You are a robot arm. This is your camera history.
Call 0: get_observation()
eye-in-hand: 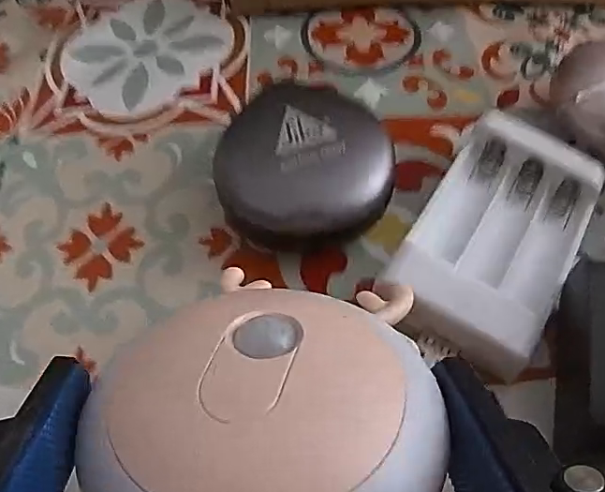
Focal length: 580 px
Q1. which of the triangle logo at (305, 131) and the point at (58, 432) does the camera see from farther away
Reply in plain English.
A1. Comparing the point at (58, 432) and the triangle logo at (305, 131), the more distant object is the triangle logo at (305, 131).

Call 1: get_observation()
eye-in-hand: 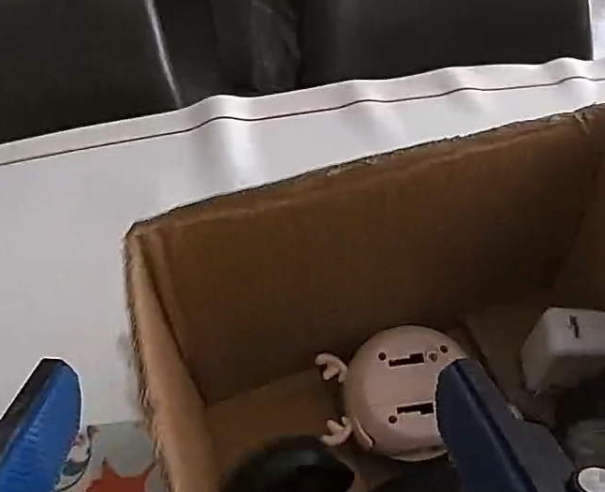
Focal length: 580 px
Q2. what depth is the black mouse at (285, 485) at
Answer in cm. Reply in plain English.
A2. The z-distance from the camera to the black mouse at (285, 485) is 23.8 cm.

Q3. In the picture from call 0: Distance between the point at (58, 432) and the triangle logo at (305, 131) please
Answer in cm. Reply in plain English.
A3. The 3D distance between the point at (58, 432) and the triangle logo at (305, 131) comes to 10.9 cm.

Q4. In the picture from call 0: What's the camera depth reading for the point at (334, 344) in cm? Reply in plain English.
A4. From where the picture was taken, the point at (334, 344) is about 10.1 cm away.

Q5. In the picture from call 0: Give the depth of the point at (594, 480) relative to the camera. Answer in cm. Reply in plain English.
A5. The distance between the camera and the point at (594, 480) comes out to 7.1 cm.

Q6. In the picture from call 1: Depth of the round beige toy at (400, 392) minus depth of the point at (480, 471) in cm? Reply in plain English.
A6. Depth-wise, the round beige toy at (400, 392) exceeds the point at (480, 471) by 18.3 cm.

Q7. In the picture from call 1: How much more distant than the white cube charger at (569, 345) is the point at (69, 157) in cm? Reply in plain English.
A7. Relative to the white cube charger at (569, 345), the point at (69, 157) is further back by 21.0 cm.

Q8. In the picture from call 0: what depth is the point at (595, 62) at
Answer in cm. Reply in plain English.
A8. The distance from the camera to the point at (595, 62) is 17.9 cm.

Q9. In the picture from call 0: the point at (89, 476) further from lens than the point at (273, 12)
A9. nope

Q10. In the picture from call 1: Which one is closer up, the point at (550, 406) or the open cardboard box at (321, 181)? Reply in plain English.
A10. Comparing the point at (550, 406) with the open cardboard box at (321, 181), the nearer to the camera is the open cardboard box at (321, 181).

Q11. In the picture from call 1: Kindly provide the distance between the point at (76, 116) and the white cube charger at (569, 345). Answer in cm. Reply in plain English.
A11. A string stretched from the point at (76, 116) to the white cube charger at (569, 345) would measure 48.7 cm.

